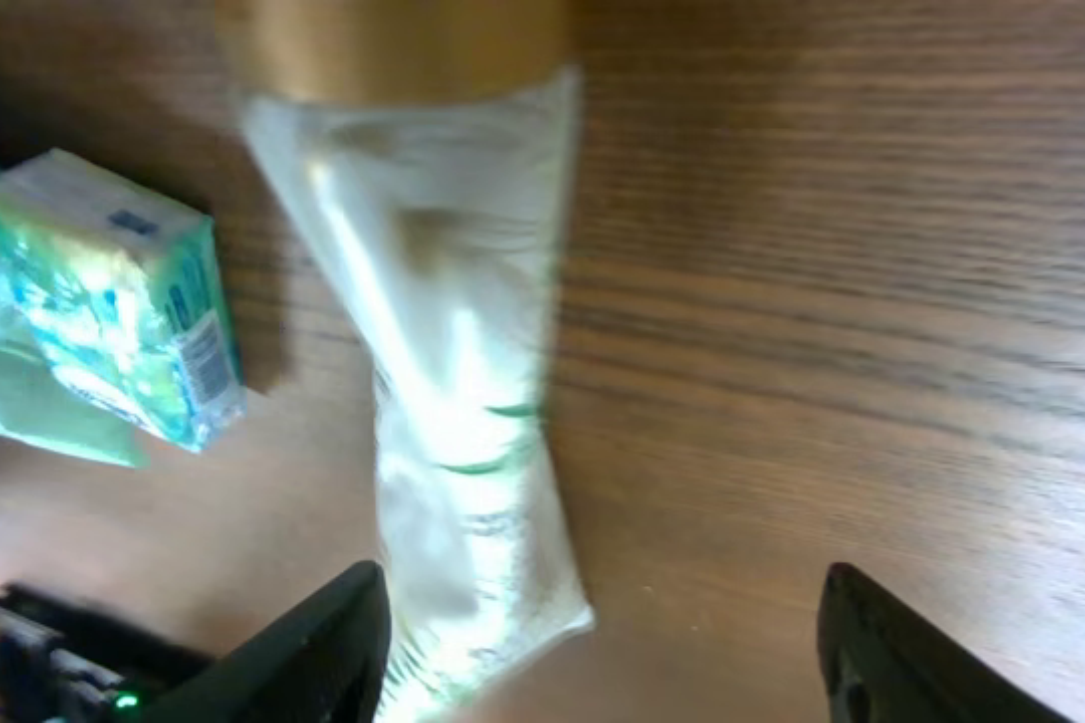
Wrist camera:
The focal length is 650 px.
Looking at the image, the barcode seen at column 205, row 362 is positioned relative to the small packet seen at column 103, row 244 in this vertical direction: down.
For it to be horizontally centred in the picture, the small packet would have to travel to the right.
